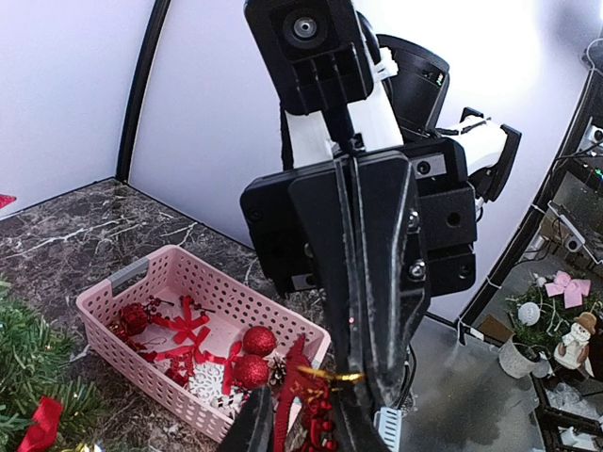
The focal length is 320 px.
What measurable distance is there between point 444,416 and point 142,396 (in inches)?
18.98

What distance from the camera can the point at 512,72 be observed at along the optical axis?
1.654 feet

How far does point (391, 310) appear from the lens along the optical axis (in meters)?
0.07

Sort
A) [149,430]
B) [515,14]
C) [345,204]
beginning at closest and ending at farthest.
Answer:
1. [345,204]
2. [149,430]
3. [515,14]

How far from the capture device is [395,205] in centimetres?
9.6

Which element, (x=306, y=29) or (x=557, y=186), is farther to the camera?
(x=557, y=186)

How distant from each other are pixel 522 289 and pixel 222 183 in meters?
0.77

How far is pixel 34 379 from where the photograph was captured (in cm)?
12.1

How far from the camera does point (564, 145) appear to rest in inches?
19.83

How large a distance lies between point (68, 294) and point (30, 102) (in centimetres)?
40.2

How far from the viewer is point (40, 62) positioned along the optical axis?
17.51 inches

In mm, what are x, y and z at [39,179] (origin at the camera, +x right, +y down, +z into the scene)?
(-580, -109, 573)

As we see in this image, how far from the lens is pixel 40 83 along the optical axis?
18.43 inches

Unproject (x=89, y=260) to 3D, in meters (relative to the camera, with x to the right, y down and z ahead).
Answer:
(-0.369, 0.060, 0.505)

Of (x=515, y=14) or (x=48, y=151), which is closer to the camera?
(x=515, y=14)

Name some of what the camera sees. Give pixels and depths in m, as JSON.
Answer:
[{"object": "pink bow", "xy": [568, 286], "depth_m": 0.501}]

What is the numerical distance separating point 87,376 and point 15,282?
216mm

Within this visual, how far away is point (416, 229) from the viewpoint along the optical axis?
112 mm
